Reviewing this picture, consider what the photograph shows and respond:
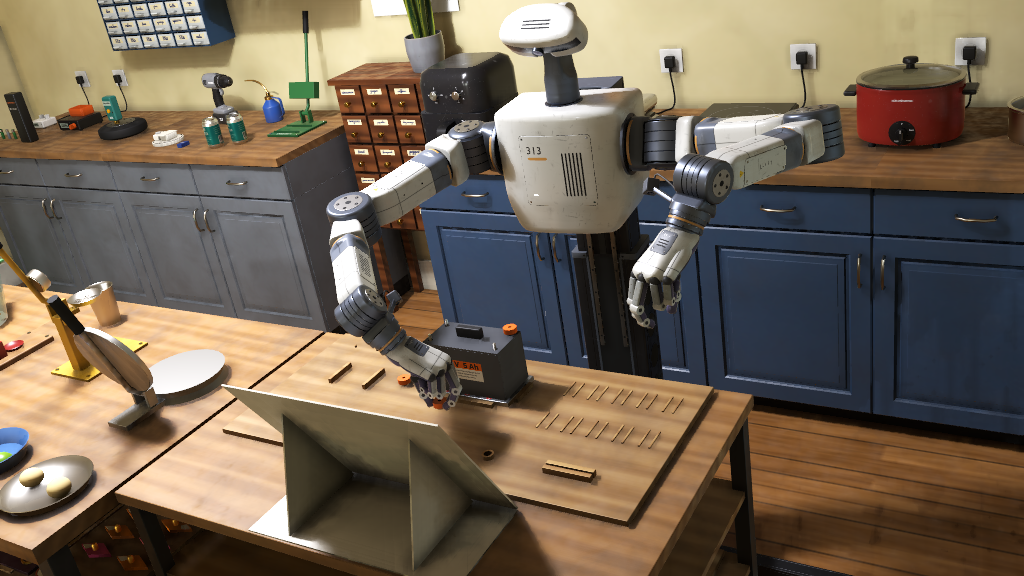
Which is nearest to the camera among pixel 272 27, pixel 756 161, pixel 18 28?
pixel 756 161

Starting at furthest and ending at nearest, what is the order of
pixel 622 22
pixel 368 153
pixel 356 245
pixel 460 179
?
pixel 368 153
pixel 622 22
pixel 460 179
pixel 356 245

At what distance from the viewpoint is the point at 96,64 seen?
16.338ft

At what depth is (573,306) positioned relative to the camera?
3346 millimetres

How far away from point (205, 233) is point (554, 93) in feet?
8.459

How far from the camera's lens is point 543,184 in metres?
2.052

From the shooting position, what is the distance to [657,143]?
1928mm

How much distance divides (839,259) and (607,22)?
1265mm

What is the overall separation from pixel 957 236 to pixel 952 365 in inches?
15.75

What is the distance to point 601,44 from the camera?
139.25 inches

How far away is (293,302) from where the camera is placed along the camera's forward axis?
13.373 ft

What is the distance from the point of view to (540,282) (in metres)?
3.373

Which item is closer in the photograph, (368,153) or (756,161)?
(756,161)

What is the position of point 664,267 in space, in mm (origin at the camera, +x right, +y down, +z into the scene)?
(230, -31, 1469)

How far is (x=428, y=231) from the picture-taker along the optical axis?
11.556 feet

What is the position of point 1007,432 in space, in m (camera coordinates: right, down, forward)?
(1.412, 0.412, 2.770)

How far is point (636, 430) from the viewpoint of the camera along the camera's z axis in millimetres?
1704

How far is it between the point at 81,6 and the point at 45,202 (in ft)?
3.322

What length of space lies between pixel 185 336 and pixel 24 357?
1.370 feet

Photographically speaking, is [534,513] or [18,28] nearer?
[534,513]

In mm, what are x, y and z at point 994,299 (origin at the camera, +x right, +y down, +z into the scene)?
(1300, 31, 2619)

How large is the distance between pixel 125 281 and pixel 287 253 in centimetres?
114.3

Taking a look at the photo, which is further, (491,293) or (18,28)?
(18,28)
